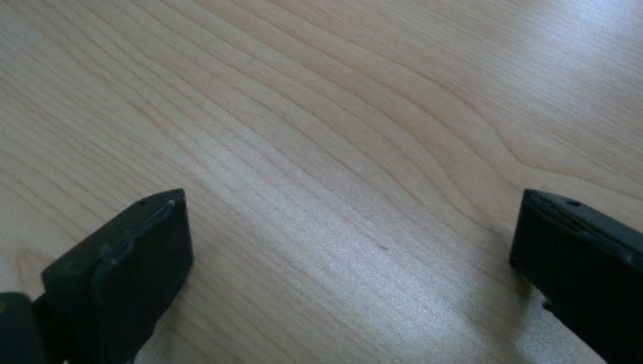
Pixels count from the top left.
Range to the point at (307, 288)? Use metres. 0.09 m.
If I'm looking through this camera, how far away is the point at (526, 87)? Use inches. 5 in.
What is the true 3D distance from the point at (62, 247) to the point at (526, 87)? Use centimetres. 17 cm.
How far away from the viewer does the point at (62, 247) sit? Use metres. 0.10 m.
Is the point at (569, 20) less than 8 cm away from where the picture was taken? No.
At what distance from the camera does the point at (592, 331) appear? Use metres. 0.06 m.
